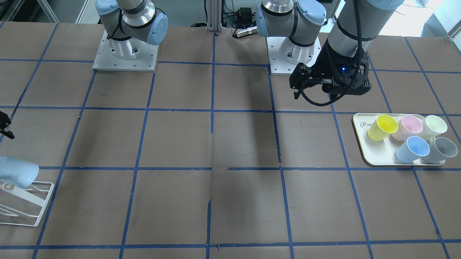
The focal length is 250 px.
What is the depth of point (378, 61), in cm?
114.9
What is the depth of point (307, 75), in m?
0.54
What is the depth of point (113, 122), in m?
0.93
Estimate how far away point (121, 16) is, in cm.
87.9
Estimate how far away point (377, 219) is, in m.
0.80
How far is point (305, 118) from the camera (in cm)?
97.6
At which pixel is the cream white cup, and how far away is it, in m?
(433, 126), 0.922 m
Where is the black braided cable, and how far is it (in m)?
(360, 40), 0.428 m
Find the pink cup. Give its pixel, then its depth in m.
(409, 125), 0.922 m
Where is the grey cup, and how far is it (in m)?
(440, 148), 0.876 m
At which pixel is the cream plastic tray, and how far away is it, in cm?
(381, 152), 91.0 cm
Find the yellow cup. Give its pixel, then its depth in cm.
(385, 125), 92.2 cm
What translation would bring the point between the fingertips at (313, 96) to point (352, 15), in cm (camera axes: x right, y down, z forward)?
-1.1, -10.0, -22.3
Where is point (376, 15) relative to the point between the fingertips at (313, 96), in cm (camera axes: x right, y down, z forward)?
1.6, -9.1, -24.3
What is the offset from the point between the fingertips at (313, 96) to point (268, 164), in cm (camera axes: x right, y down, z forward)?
-7.8, 20.1, 24.0
